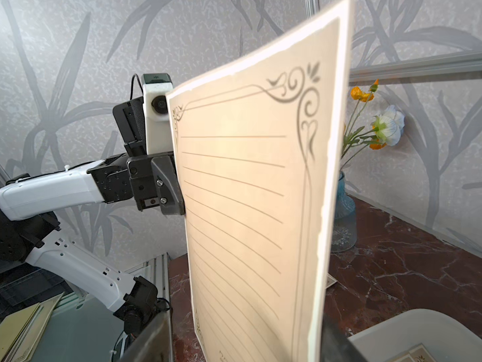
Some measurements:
Prompt: Distance of the paper at <257, 115> from the gripper fingertips?
[1] 8.0 cm
[2] 17.0 cm
Response: [1] 8.0 cm

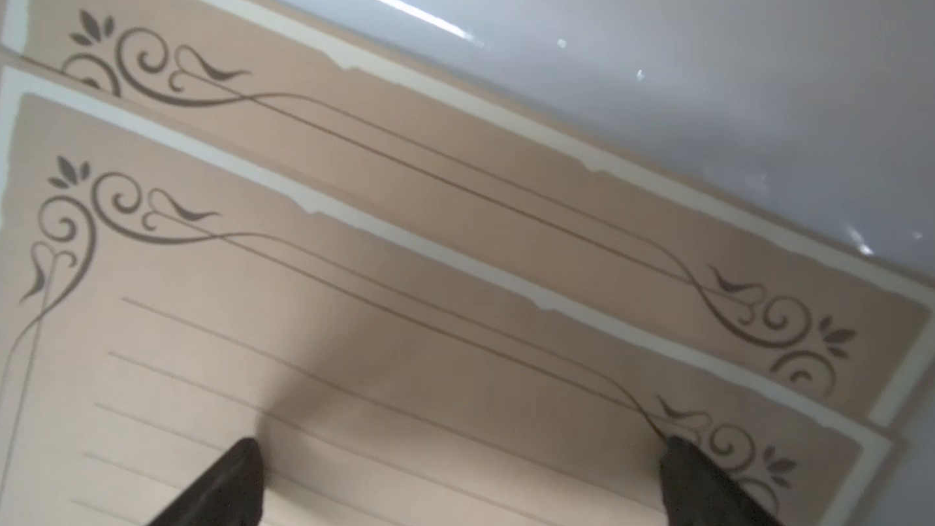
Prompt: Distance of the paper at <196, 305> from the gripper fingertips?
[1] 3.1 cm
[2] 6.3 cm
Response: [2] 6.3 cm

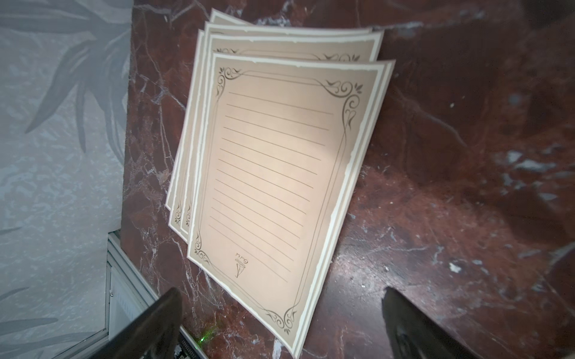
Prompt: Distance of the paper at <284, 129> from the gripper fingertips?
[1] 8.9 cm
[2] 13.5 cm
Response: [2] 13.5 cm

